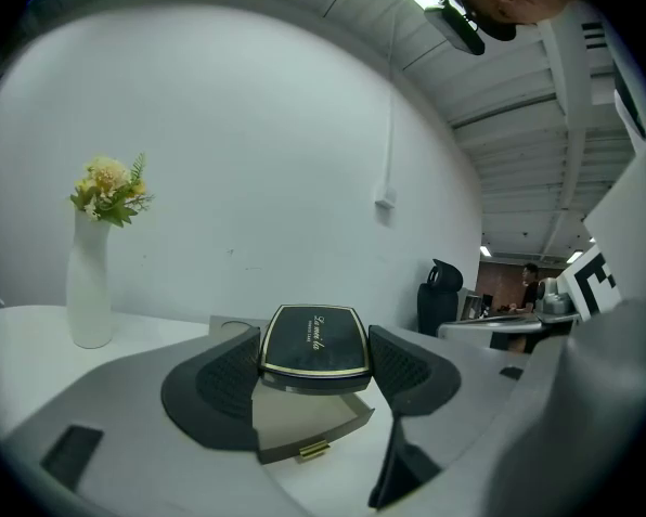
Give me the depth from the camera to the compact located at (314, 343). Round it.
4 inches.

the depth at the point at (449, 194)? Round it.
41 inches.

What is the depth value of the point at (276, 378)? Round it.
3 inches.

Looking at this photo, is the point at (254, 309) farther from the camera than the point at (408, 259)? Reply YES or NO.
NO.

